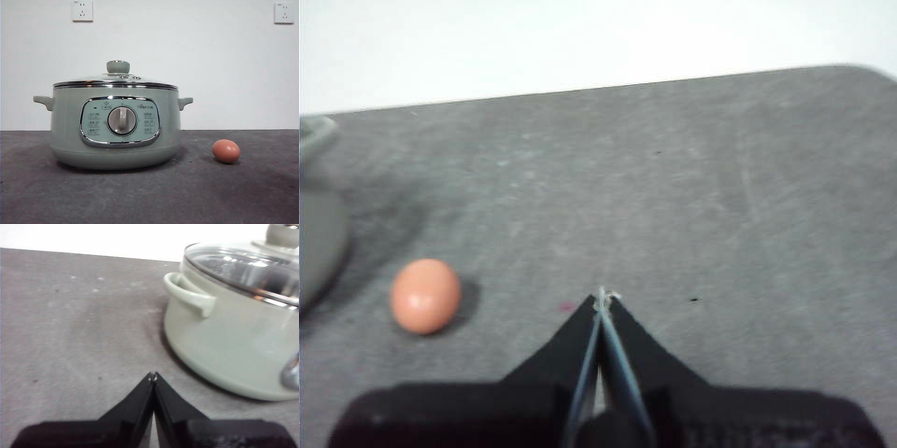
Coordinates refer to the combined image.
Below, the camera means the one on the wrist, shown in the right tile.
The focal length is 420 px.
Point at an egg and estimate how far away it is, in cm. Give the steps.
Pixel: (424, 295)
Edges: (414, 332), (435, 260)
Size in the image = sqrt((435 - 414)^2 + (332 - 260)^2) = 75 px
Physical size: about 5.1 cm
Depth = focal length * physical size / size in the image = 420 * 5.1 / 75 = 28.6 cm
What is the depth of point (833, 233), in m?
0.336
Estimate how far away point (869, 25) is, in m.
0.661
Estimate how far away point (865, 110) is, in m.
0.530
